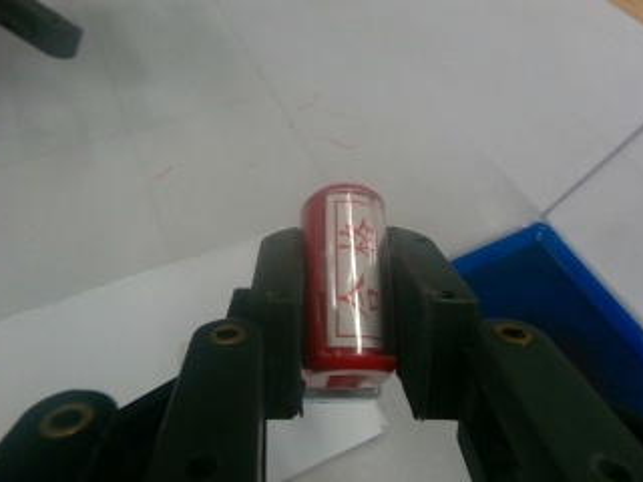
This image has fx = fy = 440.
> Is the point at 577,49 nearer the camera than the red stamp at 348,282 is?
nope
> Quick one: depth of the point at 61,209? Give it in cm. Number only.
22.0
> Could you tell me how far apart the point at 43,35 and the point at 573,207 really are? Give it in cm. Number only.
28.1
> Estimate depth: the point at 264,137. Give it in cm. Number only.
25.6
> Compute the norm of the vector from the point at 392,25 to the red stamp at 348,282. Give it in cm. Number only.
29.4
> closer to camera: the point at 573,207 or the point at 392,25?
point at 573,207
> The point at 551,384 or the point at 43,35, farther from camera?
point at 43,35
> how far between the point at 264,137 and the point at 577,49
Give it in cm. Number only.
24.2
